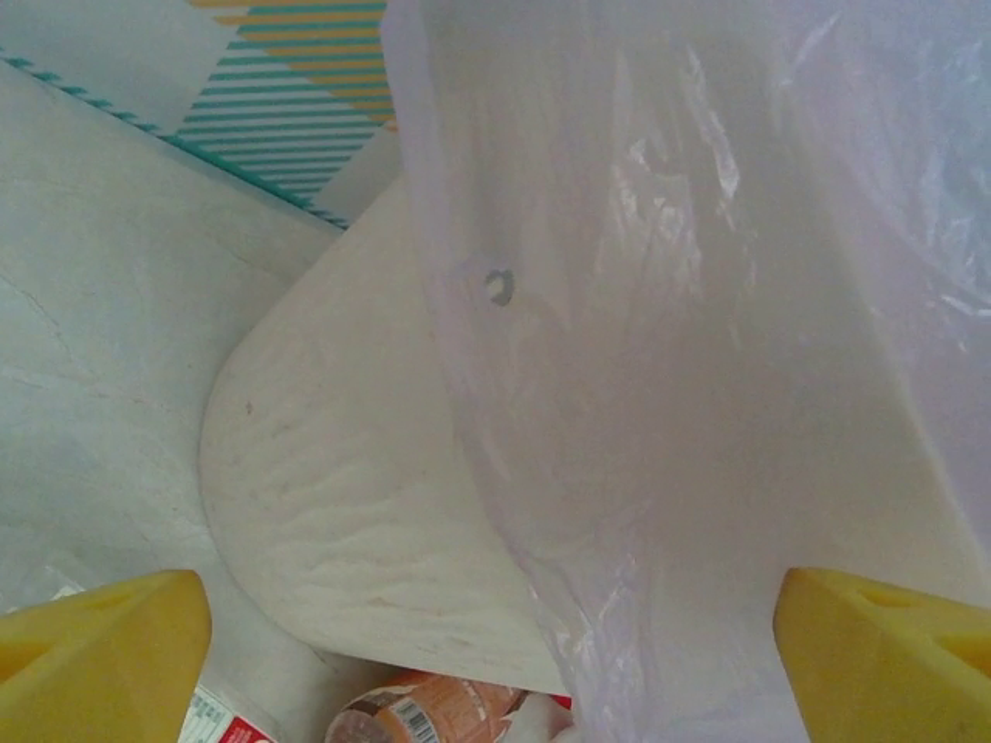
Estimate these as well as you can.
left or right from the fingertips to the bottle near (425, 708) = Left
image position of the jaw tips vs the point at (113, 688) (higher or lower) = Higher
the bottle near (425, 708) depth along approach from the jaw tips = 12.0 cm
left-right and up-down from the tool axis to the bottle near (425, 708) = Left: 3.0 cm, down: 19.7 cm
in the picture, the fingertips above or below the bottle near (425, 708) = Above
